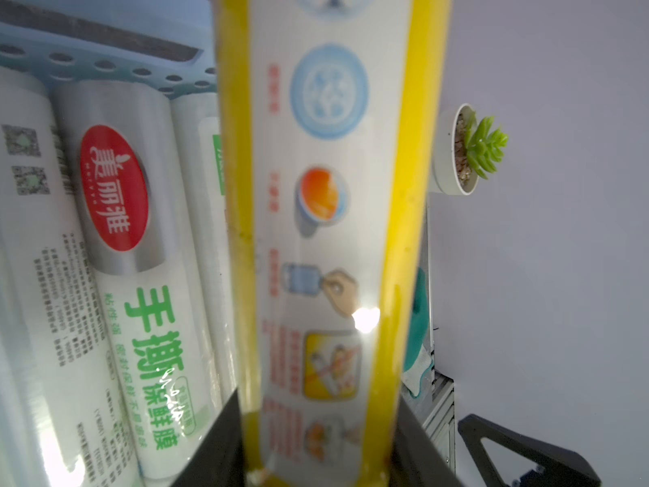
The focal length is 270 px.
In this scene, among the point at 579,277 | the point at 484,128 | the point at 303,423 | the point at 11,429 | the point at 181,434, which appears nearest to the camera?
the point at 303,423

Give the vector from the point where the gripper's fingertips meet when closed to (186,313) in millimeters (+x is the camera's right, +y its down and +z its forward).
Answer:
(-65, -15, 41)

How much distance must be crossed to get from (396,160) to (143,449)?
0.556 ft

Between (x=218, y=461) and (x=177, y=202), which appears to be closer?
(x=218, y=461)

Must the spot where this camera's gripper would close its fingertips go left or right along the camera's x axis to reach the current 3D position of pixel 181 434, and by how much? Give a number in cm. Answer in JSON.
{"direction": "left", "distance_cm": 6.9}

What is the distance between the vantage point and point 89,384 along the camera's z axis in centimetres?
11.3

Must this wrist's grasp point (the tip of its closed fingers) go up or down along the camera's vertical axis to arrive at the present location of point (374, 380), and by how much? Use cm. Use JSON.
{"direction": "up", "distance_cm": 2.2}

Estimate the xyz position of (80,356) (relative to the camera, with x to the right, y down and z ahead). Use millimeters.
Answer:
(-105, 45, 110)

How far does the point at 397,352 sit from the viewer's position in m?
0.06

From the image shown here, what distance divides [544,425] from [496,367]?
0.345 ft

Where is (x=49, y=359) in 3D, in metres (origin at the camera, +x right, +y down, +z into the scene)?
(-0.111, 0.044, 0.103)

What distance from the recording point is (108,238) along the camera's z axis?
0.378ft

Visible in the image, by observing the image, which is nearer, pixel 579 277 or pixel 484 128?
pixel 484 128

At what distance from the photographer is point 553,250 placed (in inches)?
16.60

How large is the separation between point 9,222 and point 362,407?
0.13 m

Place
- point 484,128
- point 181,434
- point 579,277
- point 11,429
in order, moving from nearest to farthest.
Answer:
point 11,429, point 181,434, point 484,128, point 579,277

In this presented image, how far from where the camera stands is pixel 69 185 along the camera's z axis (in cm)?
11.1

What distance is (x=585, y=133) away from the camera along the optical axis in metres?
0.37

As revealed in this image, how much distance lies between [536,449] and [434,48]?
0.716 ft

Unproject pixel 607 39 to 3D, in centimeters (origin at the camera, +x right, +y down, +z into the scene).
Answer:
(33.2, -22.6, 34.1)

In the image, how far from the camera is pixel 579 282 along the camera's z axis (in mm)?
414

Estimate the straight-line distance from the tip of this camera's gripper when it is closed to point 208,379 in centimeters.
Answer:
8.4

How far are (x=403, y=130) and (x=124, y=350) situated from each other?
0.486 ft

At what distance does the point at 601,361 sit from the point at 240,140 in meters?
0.58

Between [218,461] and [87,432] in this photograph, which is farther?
[87,432]

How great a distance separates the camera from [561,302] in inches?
17.03

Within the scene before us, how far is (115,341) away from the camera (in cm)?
12.4
